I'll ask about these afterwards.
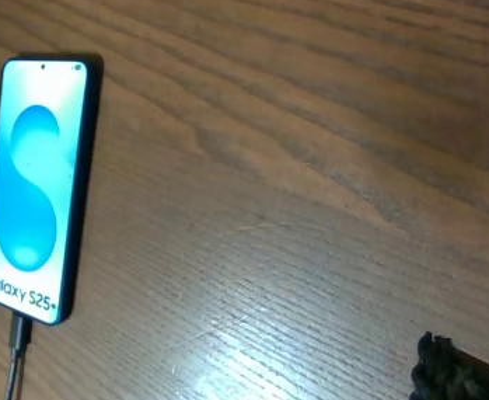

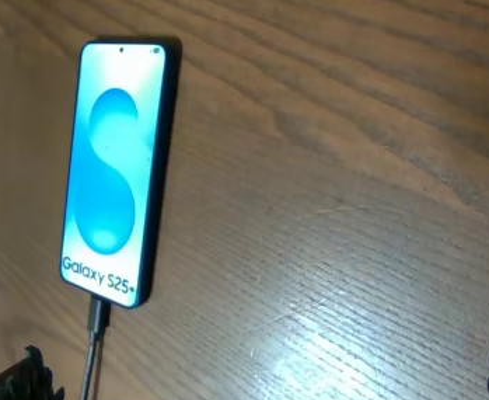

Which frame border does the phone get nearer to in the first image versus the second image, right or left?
left
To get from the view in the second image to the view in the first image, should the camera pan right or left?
right
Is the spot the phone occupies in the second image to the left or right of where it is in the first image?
right
